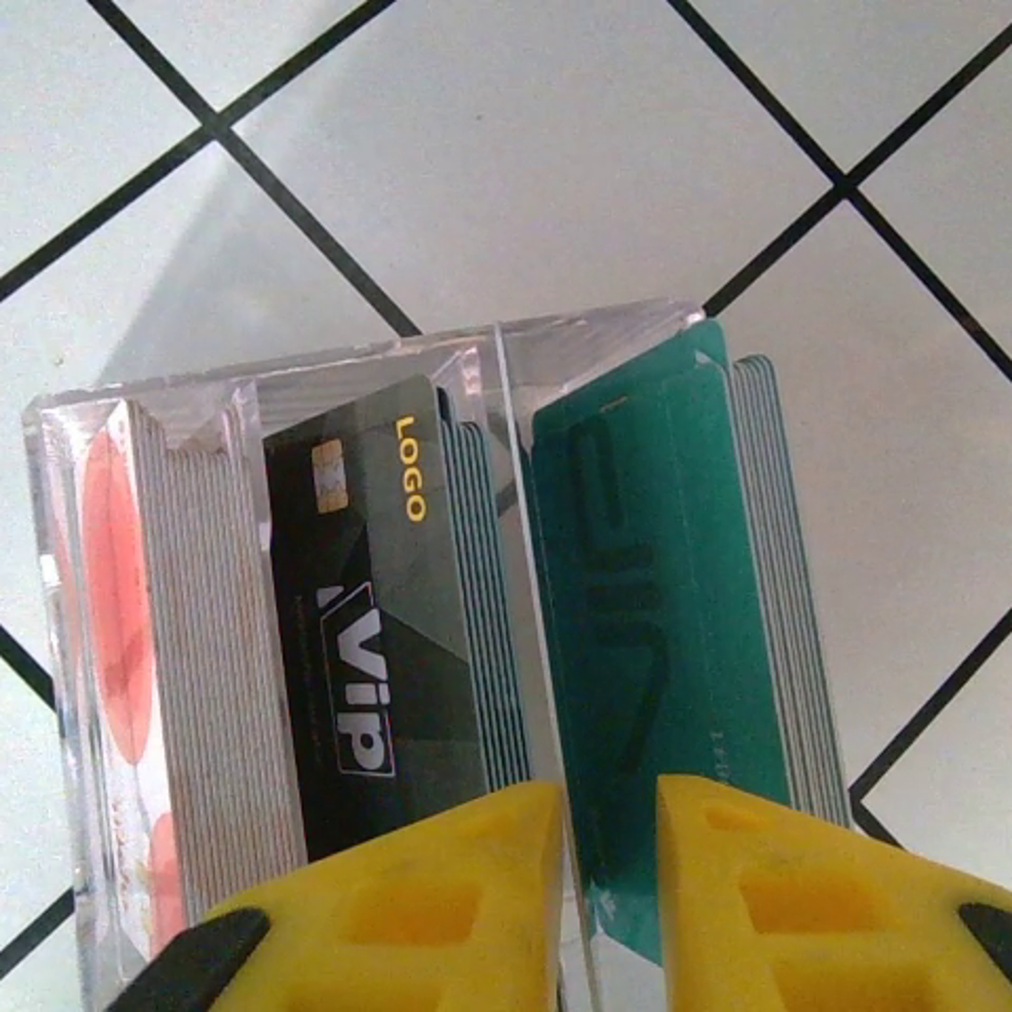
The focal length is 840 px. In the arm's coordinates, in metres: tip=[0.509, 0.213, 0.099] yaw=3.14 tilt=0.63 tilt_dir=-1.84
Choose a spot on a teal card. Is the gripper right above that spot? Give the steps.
Teal card: pixel (644, 612)
Spot straight below the gripper: (571, 780)
Offset right in the picture ≈ 0.009 m
Offset up in the picture ≈ 0.023 m
Picture right, in the arm's axes = (cos(yaw), sin(yaw)) = (cos(3.14), sin(3.14)) = (-1.000, 0.002)
Picture up, in the arm's axes = (-sin(yaw), cos(yaw)) = (-0.002, -1.000)
Move = offset right * picture right + offset up * picture up = 0.009 * (-1.000, 0.002) + 0.023 * (-0.002, -1.000) = (-0.009, -0.023) m
Target = tip + move = (0.509, 0.213) + (-0.009, -0.023) = (0.500, 0.190) m
Length of the move = sqrt((-0.009)^2 + (-0.023)^2) = 0.025 m
Lined up (within 0.02 m)? 0.025 >= 0.02, so no
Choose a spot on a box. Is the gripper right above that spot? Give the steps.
Box: pixel (62, 549)
Spot straight below the gripper: (571, 780)
Offset right in the picture ≈ -0.092 m
Offset up in the picture ≈ 0.039 m
Picture right, in the arm's axes = (cos(yaw), sin(yaw)) = (cos(3.14), sin(3.14)) = (-1.000, 0.002)
Picture up, in the arm's axes = (-sin(yaw), cos(yaw)) = (-0.002, -1.000)
Move = offset right * picture right + offset up * picture up = -0.092 * (-1.000, 0.002) + 0.039 * (-0.002, -1.000) = (0.092, -0.039) m
Target = tip + move = (0.509, 0.213) + (0.092, -0.039) = (0.601, 0.174) m
Length of the move = sqrt(0.092^2 + (-0.039)^2) = 0.100 m
Lined up (within 0.02 m)? 0.100 >= 0.02, so no
